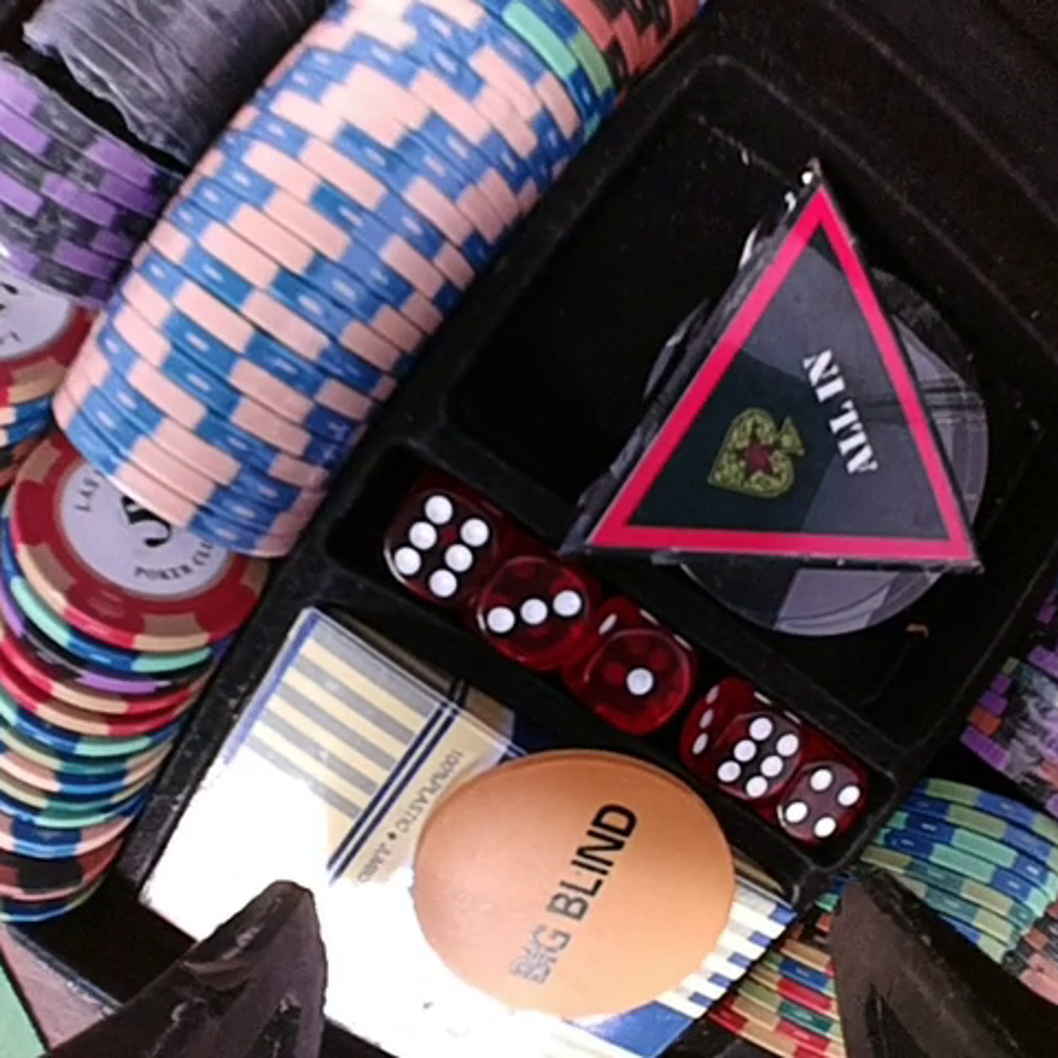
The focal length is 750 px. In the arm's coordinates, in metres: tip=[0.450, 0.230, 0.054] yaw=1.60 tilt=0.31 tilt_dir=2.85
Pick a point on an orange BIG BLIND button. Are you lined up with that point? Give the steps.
Orange BIG BLIND button: pixel (574, 882)
Going straight down, the gripper lands at: (573, 894)
Gap right in the picture ≈ 0.000 m
Gap up in the picture ≈ 0.002 m
Picture right, in the arm's axes = (cos(yaw), sin(yaw)) = (cos(1.60), sin(1.60)) = (-0.029, 1.000)
Picture up, in the arm's axes = (-sin(yaw), cos(yaw)) = (-1.000, -0.029)
Move = gap right * picture right + gap up * picture up = 0.000 * (-0.029, 1.000) + 0.002 * (-1.000, -0.029) = (-0.002, 0.000) m
Target = tip + move = (0.450, 0.230) + (-0.002, 0.000) = (0.448, 0.230) m
Length of the move = sqrt((-0.002)^2 + 0.000^2) = 0.002 m
Lined up (within 0.02 m)? 0.002 < 0.02, so yes
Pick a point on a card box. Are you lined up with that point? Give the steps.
Card box: pixel (327, 761)
Going straight down, the gripper lands at: (573, 894)
Gap right in the picture ≈ -0.034 m
Gap up in the picture ≈ 0.020 m
Picture right, in the arm's axes = (cos(yaw), sin(yaw)) = (cos(1.60), sin(1.60)) = (-0.029, 1.000)
Picture up, in the arm's axes = (-sin(yaw), cos(yaw)) = (-1.000, -0.029)
Move = gap right * picture right + gap up * picture up = -0.034 * (-0.029, 1.000) + 0.020 * (-1.000, -0.029) = (-0.019, -0.035) m
Target = tip + move = (0.450, 0.230) + (-0.019, -0.035) = (0.431, 0.195) m
Length of the move = sqrt((-0.019)^2 + (-0.035)^2) = 0.040 m
Lined up (within 0.02 m)? 0.040 >= 0.02, so no
